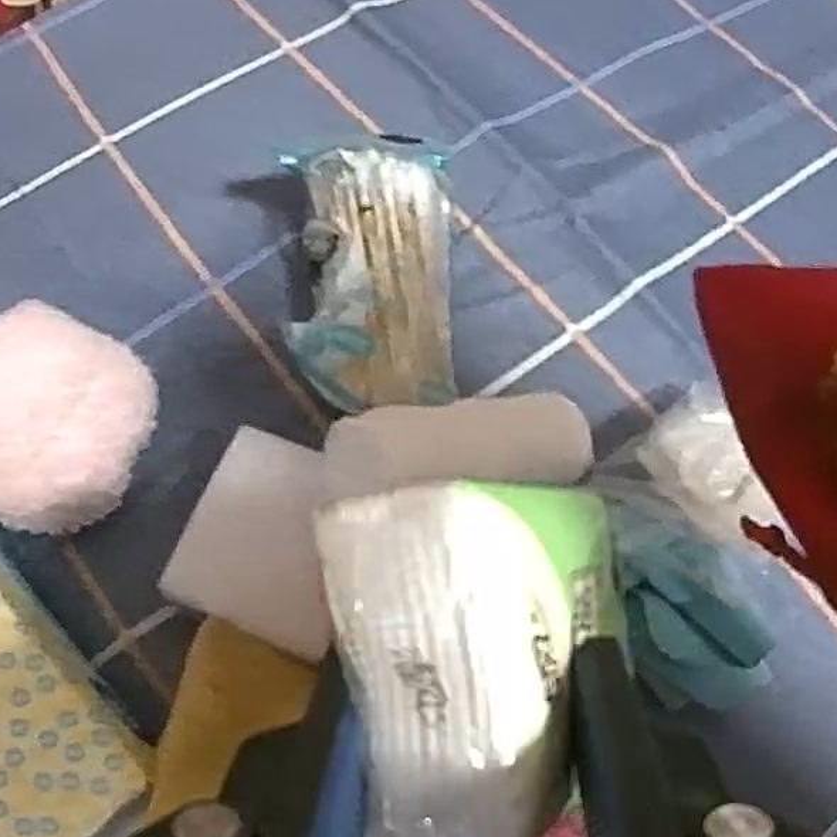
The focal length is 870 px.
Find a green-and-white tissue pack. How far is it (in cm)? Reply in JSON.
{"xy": [457, 610], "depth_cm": 10.0}
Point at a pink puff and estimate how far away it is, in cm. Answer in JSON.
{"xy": [39, 417], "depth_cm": 23.5}
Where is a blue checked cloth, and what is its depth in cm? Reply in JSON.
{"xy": [641, 41], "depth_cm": 36.8}
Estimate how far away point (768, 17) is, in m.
0.386
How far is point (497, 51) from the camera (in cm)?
35.6
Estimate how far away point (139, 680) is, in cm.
24.1
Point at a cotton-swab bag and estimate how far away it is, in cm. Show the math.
Location: (380, 268)
Edge pixels: (310, 278), (449, 274)
Apparent size = sqrt((449 - 310)^2 + (278 - 274)^2) = 139 px
Real size: about 4.6 cm
Depth = focal length * real size / apparent size = 870 * 4.6 / 139 = 28.8 cm
